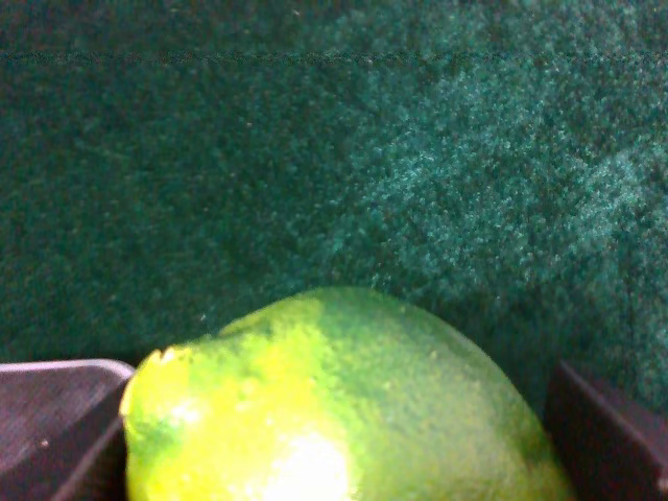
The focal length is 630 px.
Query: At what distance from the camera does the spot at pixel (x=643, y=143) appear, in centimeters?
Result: About 27.3 centimeters.
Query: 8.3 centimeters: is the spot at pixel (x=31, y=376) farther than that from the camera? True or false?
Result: true
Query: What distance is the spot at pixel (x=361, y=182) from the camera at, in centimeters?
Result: About 24.6 centimeters.
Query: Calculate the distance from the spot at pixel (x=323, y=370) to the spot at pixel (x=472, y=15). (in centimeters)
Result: 23.2 centimeters
